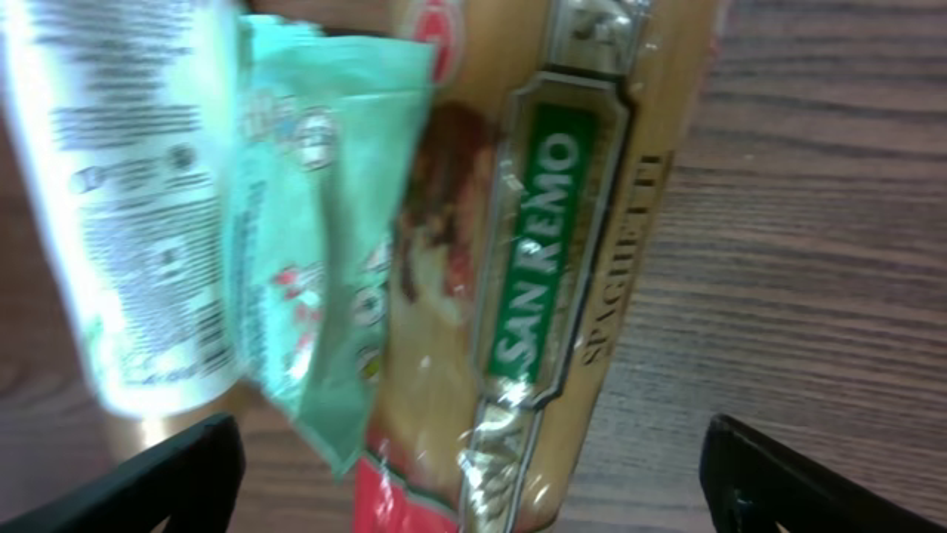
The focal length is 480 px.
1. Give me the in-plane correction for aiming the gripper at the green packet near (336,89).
left by 3 cm / up by 6 cm
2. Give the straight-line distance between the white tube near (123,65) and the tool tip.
12 cm
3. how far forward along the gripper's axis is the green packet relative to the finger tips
5 cm
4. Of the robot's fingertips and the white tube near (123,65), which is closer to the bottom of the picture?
the robot's fingertips
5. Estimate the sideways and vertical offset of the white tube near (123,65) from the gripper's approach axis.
left by 9 cm / up by 7 cm
